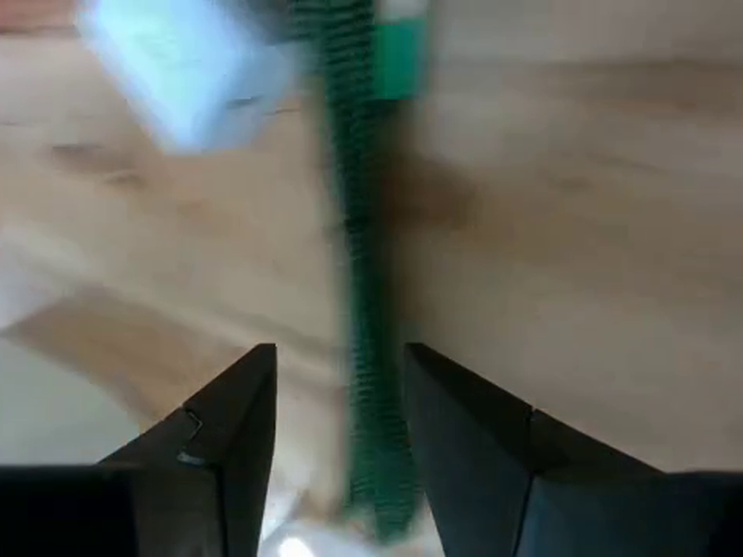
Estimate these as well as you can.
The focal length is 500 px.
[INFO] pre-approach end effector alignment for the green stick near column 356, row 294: Right by 4 mm, up by 6 mm.
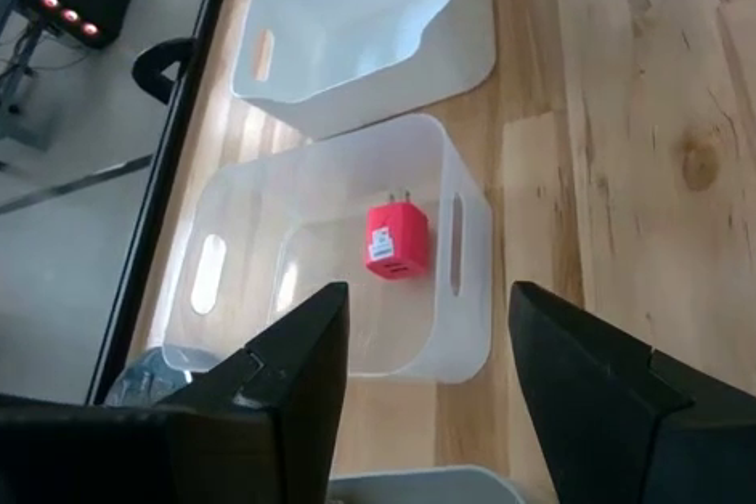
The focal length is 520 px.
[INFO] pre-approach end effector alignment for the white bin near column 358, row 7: Left by 42 mm, up by 76 mm.
